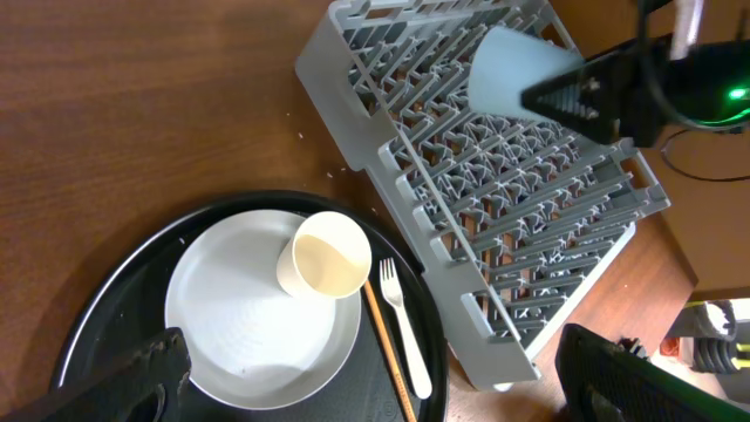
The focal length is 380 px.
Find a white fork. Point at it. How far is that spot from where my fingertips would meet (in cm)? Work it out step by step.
Where the fingertips would meet: pixel (372, 346), depth ~ 9.5 cm
White fork: pixel (389, 277), depth ~ 44.8 cm
Forward = object depth - fingertip depth = 44.8 - 9.5 = 35.3 cm
Right of the fingertips ~ 1.7 cm
Down from the fingertips ~ 4.3 cm
Total distance = sqrt(forward**2 + right**2 + down**2) = sqrt(35.3**2 + 1.7**2 + 4.3**2) = 35.6 cm
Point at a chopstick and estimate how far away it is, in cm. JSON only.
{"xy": [396, 375], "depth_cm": 41.6}
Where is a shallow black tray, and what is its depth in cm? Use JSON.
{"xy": [121, 318], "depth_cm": 31.9}
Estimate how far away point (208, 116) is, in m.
0.42
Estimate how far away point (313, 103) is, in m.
0.48
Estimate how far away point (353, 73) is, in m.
0.43
